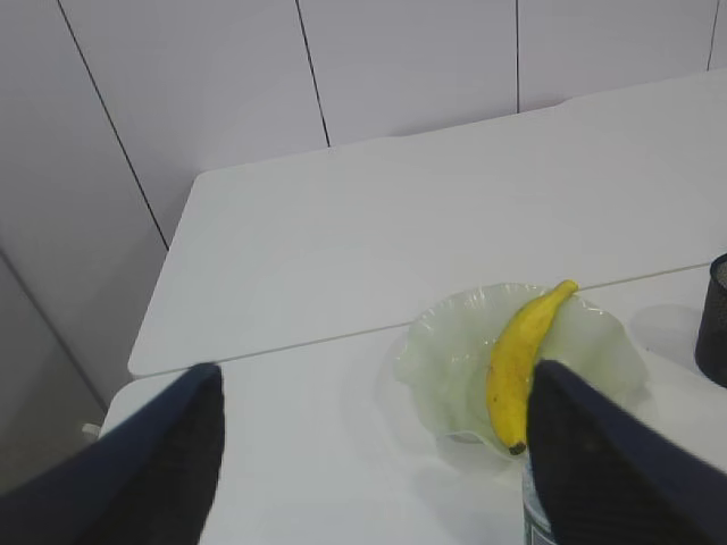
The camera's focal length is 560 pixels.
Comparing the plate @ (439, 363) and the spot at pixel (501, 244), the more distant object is the spot at pixel (501, 244).
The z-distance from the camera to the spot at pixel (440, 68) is 1.097 m.
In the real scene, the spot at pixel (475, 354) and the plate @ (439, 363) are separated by 0.045 m, point to point.
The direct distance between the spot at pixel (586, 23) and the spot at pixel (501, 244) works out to 0.577 m.
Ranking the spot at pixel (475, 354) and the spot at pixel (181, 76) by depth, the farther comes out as the spot at pixel (181, 76).
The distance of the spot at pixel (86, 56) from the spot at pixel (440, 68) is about 0.656 m.
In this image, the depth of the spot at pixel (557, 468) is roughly 0.103 m.
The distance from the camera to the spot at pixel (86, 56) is 1.023 m.
